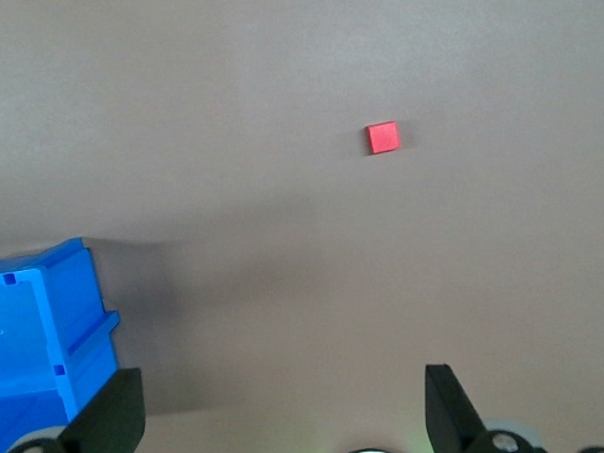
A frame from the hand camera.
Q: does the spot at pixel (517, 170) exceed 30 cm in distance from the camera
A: yes
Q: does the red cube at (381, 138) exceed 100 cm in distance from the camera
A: no
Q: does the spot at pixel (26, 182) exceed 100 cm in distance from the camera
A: no
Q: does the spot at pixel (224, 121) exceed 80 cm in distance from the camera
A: no
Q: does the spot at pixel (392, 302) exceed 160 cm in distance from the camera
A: no
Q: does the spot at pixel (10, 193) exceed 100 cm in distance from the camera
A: no
